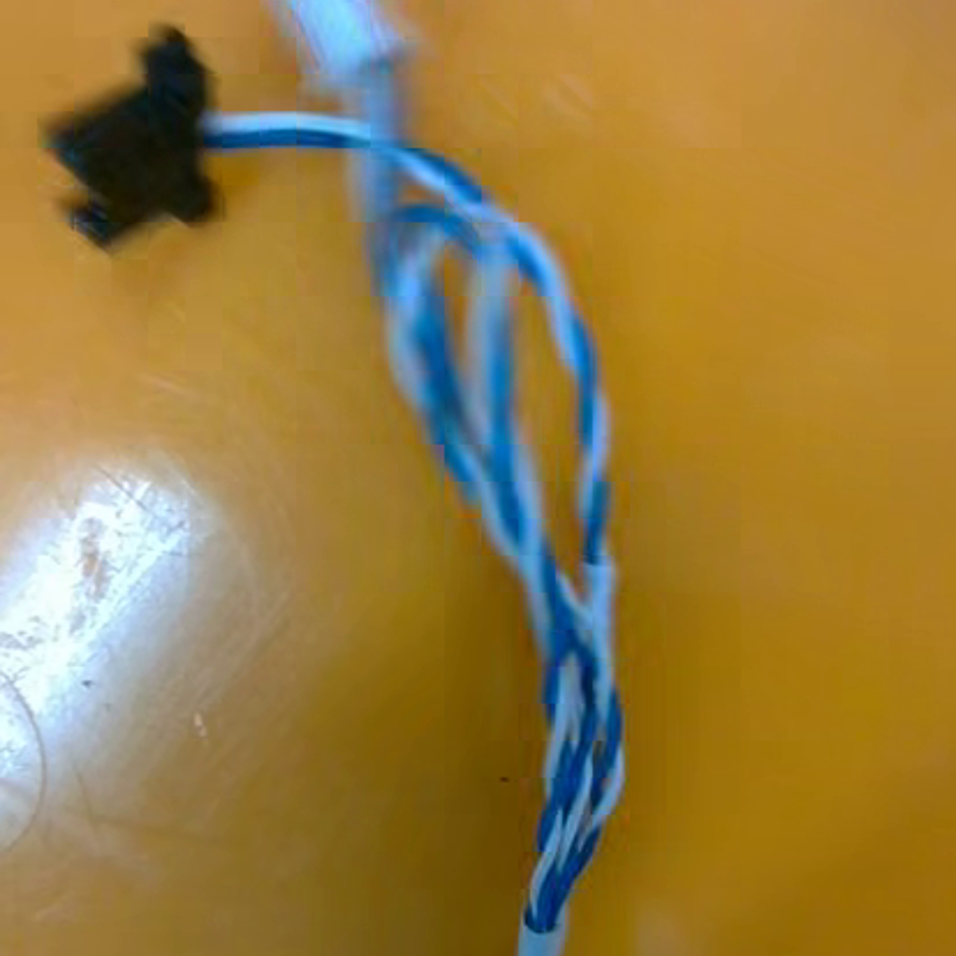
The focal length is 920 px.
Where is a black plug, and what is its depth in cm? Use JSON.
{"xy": [133, 146], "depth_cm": 6.5}
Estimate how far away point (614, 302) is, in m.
0.07
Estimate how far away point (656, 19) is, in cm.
6.5
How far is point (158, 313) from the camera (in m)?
0.07
